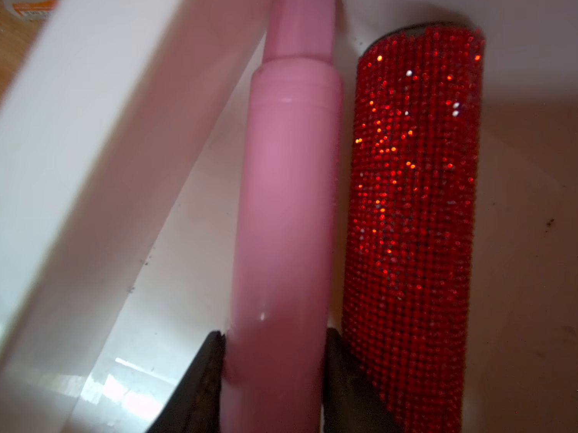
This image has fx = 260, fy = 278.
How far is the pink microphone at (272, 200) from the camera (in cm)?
7.9
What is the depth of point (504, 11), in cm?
7.2
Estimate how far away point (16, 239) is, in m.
0.039
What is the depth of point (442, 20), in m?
0.080
